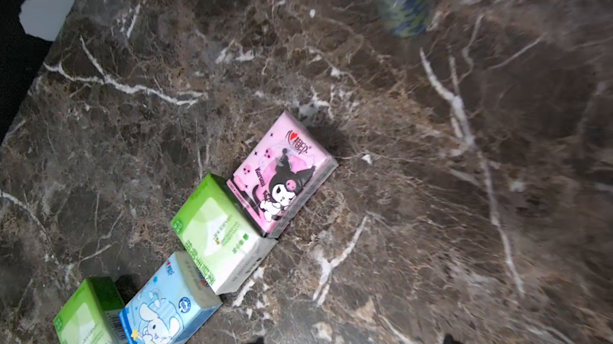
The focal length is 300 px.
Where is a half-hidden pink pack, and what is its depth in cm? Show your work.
Position in the image: (287, 166)
Opposite edges: (248, 213), (312, 137)
Apparent size = √((312 − 248)² + (213 − 137)²) = 99 px
Real size ≈ 7.0 cm
Depth = focal length × real size ÷ apparent size = 300 × 7.0 ÷ 99 = 21.2 cm
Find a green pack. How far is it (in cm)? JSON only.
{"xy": [89, 328], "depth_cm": 24.5}
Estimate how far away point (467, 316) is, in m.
0.185
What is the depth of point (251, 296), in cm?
23.6
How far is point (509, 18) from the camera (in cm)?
20.4
